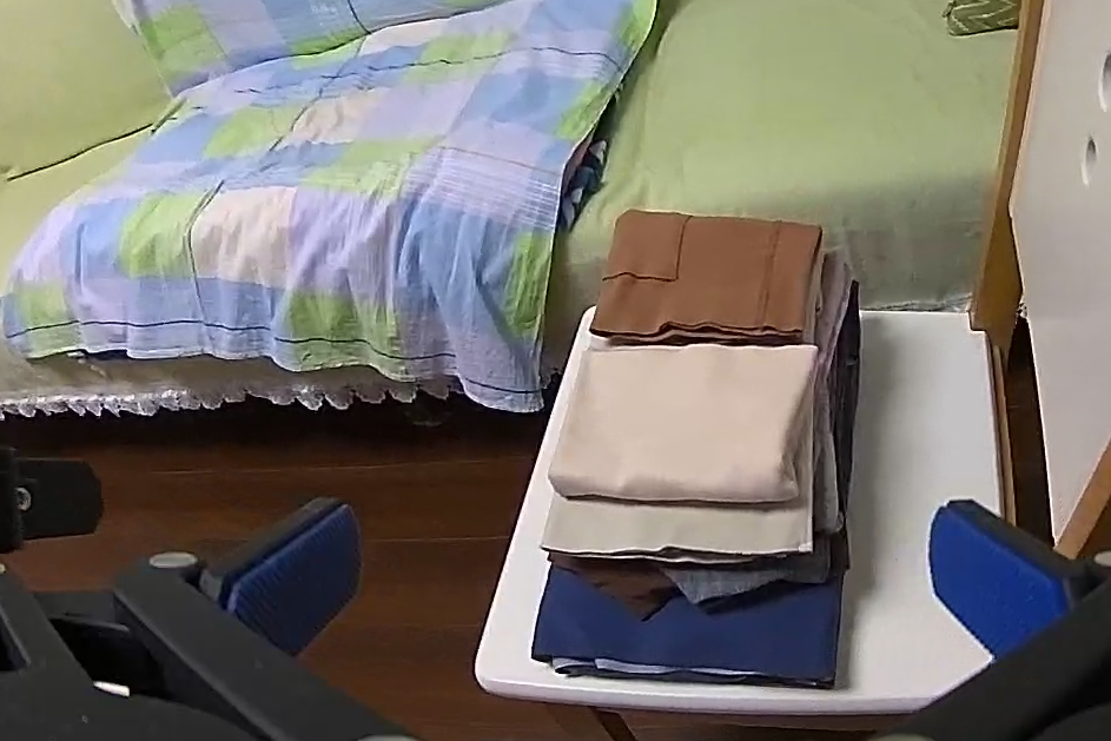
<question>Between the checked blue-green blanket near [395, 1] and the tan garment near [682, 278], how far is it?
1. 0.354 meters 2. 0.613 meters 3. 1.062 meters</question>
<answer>3</answer>
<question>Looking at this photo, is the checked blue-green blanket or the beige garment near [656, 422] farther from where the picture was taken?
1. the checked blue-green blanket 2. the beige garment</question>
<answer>1</answer>
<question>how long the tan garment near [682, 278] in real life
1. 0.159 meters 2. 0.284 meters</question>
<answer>1</answer>
